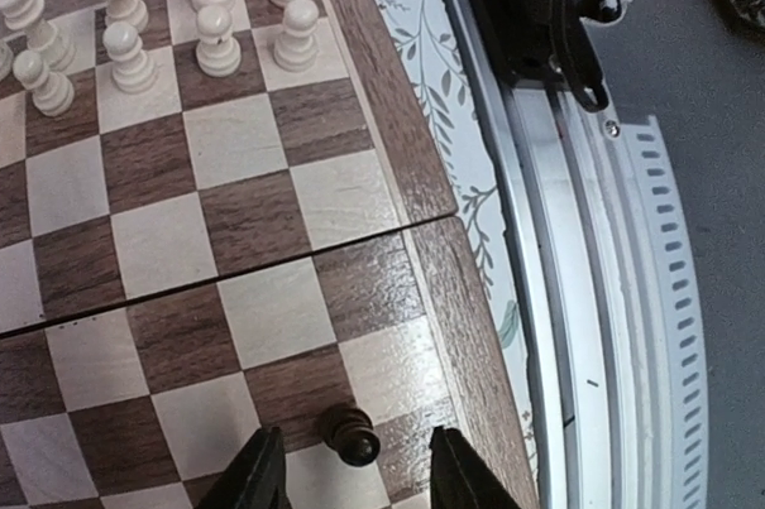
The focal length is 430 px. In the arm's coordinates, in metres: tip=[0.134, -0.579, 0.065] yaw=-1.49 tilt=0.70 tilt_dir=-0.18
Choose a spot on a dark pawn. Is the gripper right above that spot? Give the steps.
Dark pawn: at (344, 425)
Where the gripper would land: (349, 436)
Error right in the picture ~ 0.000 m
Error up in the picture ~ 0.000 m
Picture right, in the arm's axes = (cos(yaw), sin(yaw)) = (cos(-1.49), sin(-1.49)) = (0.081, -0.997)
Picture up, in the arm's axes = (-sin(yaw), cos(yaw)) = (0.997, 0.081)
Move = error right * picture right + error up * picture up = 0.000 * (0.081, -0.997) + 0.000 * (0.997, 0.081) = (0.000, 0.000) m
Goal = tip + move = (0.134, -0.579) + (0.000, 0.000) = (0.134, -0.579) m
Length of the move = sqrt(0.000**2 + 0.000**2) = 0.000 m
Lined up (within 0.02 m)? 0.000 < 0.02, so yes
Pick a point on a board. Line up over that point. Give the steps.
Board: at (116, 202)
Where the gripper would land: (349, 436)
Error right in the picture ~ -0.073 m
Error up in the picture ~ 0.066 m
Picture right, in the arm's axes = (cos(yaw), sin(yaw)) = (cos(-1.49), sin(-1.49)) = (0.081, -0.997)
Picture up, in the arm's axes = (-sin(yaw), cos(yaw)) = (0.997, 0.081)
Move = error right * picture right + error up * picture up = -0.073 * (0.081, -0.997) + 0.066 * (0.997, 0.081) = (0.060, 0.078) m
Goal = tip + move = (0.134, -0.579) + (0.060, 0.078) = (0.194, -0.501) m
Length of the move = sqrt(0.060**2 + 0.078**2) = 0.098 m
Lined up already (within 0.02 m)? 0.098 >= 0.02, so no
